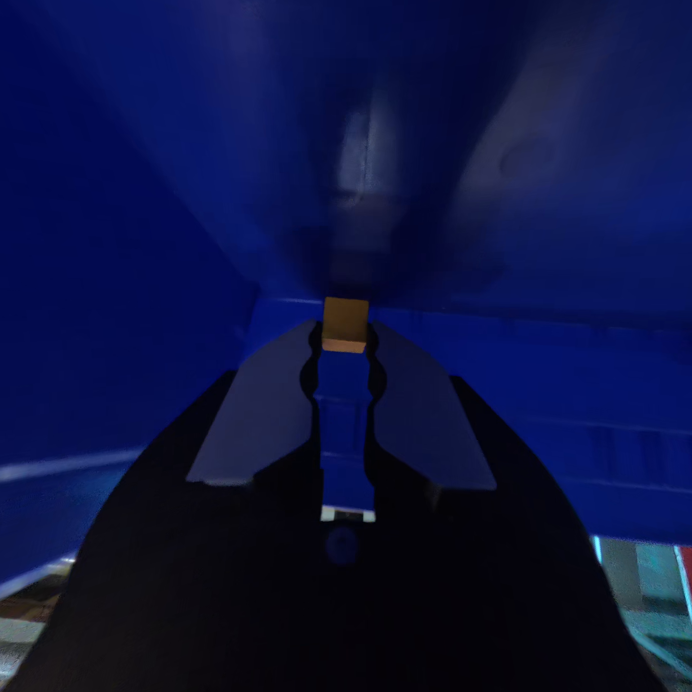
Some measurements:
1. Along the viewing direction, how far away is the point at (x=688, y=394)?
~144 mm
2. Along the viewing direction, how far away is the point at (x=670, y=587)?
~3340 mm
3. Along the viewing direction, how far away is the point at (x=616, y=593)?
~3507 mm
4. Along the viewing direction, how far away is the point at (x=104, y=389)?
~70 mm
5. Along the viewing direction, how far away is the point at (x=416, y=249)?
~100 mm
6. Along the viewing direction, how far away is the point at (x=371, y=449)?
~72 mm
